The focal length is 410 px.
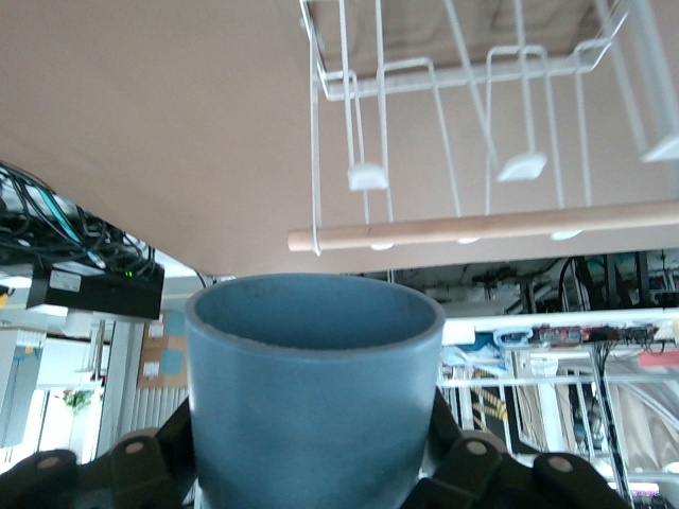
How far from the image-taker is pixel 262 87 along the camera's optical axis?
371 mm

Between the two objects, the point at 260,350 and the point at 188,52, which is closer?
the point at 260,350

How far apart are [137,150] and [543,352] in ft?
8.148

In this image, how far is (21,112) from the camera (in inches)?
15.57

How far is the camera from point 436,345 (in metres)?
0.105

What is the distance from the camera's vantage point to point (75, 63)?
33.7 cm

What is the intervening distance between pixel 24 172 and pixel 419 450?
58.3 centimetres

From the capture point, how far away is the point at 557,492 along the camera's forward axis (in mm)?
93

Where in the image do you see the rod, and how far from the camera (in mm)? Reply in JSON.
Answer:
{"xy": [488, 227], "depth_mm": 241}

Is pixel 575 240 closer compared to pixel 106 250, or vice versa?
pixel 106 250

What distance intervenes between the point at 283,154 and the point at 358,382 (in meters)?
0.419

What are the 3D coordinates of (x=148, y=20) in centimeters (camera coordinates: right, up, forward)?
(-14.4, 17.6, 30.0)

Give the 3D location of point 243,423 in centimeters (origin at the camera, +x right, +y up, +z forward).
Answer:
(-2.3, -3.8, 9.3)

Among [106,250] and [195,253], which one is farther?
[195,253]

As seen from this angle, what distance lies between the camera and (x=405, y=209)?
63.4 cm

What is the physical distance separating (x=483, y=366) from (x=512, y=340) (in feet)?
0.677

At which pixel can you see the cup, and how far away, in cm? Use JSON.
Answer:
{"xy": [314, 397], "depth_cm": 8.9}

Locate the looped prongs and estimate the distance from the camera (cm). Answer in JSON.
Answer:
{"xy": [368, 176], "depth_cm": 21.5}

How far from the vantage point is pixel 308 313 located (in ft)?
0.497

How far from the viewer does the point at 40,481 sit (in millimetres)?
94
